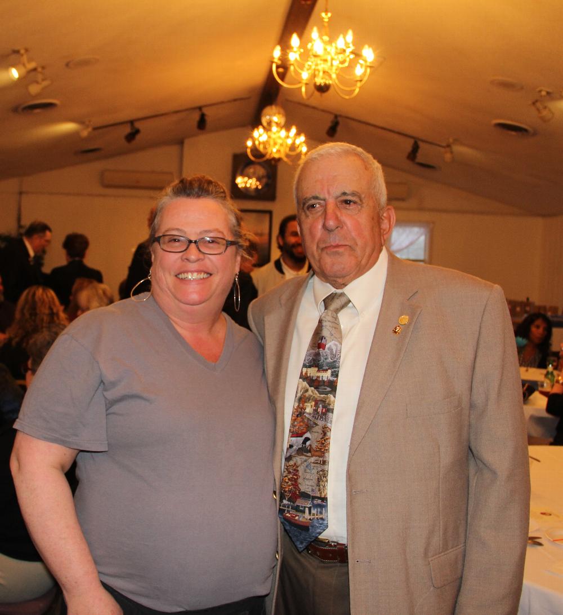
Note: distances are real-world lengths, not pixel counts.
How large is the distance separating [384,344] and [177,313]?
0.56 meters

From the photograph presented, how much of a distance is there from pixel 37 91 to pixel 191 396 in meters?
5.08

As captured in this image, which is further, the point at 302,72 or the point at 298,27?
the point at 298,27

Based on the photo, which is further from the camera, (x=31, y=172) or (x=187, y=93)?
(x=31, y=172)

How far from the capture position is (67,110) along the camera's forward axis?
24.8 ft

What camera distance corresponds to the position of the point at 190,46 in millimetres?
6332

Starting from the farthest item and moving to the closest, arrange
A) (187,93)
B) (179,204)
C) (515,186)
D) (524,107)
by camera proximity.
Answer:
(515,186)
(187,93)
(524,107)
(179,204)

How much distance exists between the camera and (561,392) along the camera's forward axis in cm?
407

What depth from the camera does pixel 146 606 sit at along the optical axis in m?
1.55

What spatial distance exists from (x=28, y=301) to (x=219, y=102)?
5874 mm

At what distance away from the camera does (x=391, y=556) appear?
1560 millimetres

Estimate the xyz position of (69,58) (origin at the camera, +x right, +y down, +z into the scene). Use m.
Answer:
(-1.87, -2.19, 5.69)

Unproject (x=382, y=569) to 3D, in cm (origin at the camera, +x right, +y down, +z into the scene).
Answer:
(24, 63, 156)

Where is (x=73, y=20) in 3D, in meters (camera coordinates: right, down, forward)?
(-1.55, -2.14, 4.82)

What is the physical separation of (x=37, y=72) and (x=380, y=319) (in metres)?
5.26

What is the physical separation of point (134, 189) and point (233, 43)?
5.72 m

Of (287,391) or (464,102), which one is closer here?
(287,391)

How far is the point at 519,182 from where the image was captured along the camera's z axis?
9.91 metres

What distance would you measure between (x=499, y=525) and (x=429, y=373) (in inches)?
16.1

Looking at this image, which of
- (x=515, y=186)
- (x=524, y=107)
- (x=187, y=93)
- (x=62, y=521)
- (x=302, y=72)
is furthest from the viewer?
(x=515, y=186)

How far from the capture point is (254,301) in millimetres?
2178

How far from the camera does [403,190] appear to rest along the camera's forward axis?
38.6 feet

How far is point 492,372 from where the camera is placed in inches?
62.3
